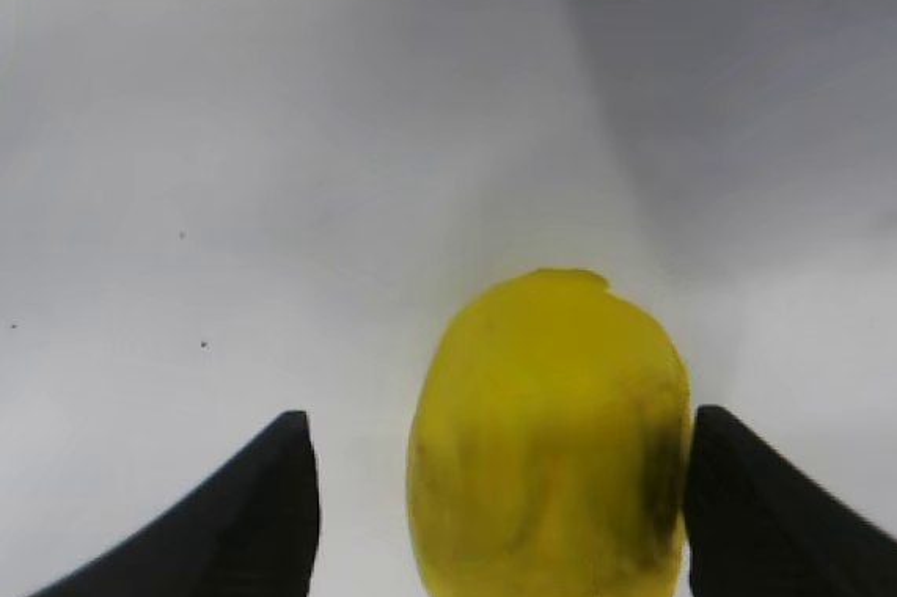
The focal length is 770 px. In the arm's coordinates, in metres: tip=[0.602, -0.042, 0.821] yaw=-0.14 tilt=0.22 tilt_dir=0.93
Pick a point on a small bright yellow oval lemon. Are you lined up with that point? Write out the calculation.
Small bright yellow oval lemon: pixel (545, 476)
Going straight down, the gripper lands at: (498, 461)
Offset right in the picture ≈ 0.006 m
Offset up in the picture ≈ 0.002 m
Picture right, in the arm's axes = (cos(yaw), sin(yaw)) = (cos(-0.14), sin(-0.14)) = (0.990, -0.140)
Picture up, in the arm's axes = (-sin(yaw), cos(yaw)) = (0.140, 0.990)
Move = offset right × picture right + offset up × picture up = 0.006 × (0.990, -0.140) + 0.002 × (0.140, 0.990) = (0.006, 0.001) m
Target = tip + move = (0.602, -0.042) + (0.006, 0.001) = (0.608, -0.041) m
Distance to move = √(0.006² + 0.001²) = 0.006 m
Lined up (within 0.02 m)? 0.006 < 0.02, so yes
